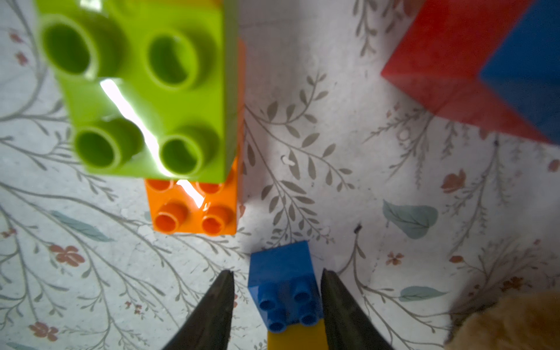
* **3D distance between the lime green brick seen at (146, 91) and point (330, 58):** 2.4 inches
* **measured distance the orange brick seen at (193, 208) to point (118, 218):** 2.2 inches
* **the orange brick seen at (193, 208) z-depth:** 2.7 inches
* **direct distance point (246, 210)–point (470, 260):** 5.3 inches
